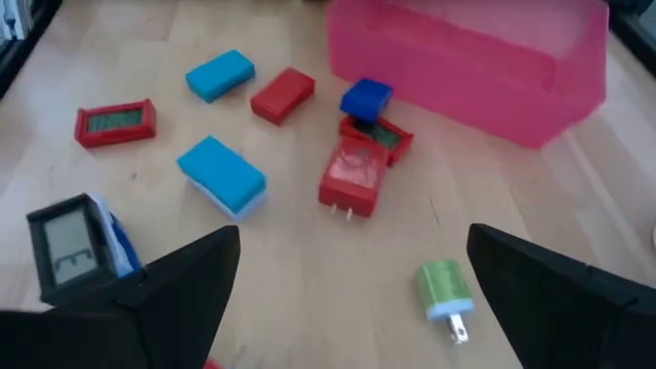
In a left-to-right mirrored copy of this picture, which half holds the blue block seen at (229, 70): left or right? right
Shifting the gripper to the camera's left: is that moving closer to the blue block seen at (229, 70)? yes
